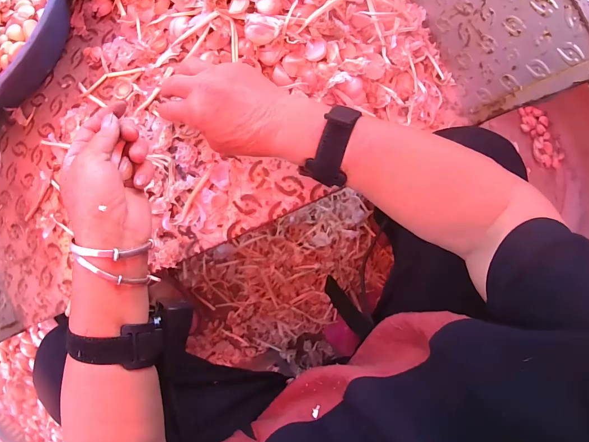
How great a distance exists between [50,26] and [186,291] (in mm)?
563

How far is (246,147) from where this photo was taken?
0.284 meters

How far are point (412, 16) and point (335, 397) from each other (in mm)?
423

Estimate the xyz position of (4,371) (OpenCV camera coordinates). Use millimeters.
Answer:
(-518, 289, 418)

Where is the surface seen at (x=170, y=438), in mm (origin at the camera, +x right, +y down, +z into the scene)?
(-116, 221, 278)

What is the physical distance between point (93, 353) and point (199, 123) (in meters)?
0.201

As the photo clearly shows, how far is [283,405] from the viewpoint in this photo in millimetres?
319

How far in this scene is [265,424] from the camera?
0.945ft

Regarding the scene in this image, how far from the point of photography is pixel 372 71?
346mm

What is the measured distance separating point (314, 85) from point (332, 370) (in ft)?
0.938

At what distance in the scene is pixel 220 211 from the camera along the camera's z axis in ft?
1.172

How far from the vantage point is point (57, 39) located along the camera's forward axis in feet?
1.009

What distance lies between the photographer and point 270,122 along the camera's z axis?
0.274 metres

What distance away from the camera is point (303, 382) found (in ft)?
1.020

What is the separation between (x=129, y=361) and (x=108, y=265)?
0.245ft

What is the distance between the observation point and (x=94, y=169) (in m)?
0.205

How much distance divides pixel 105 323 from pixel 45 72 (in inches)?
13.48

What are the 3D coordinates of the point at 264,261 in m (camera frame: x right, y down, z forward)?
(-0.057, 0.078, 0.661)
